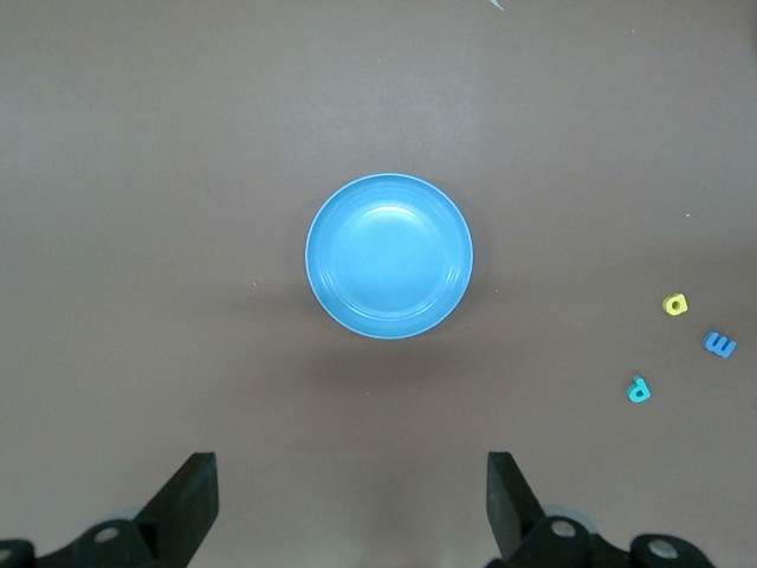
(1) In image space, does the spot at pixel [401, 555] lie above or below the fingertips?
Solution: Below.
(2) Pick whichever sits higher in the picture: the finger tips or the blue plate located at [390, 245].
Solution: The blue plate located at [390, 245].
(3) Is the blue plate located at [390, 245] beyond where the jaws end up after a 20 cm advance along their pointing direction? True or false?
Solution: True.
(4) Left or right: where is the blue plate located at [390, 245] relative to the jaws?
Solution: Right.
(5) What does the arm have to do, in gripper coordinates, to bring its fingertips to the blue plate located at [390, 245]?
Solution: Right by 2.0 cm / up by 8.0 cm / forward by 40.1 cm.
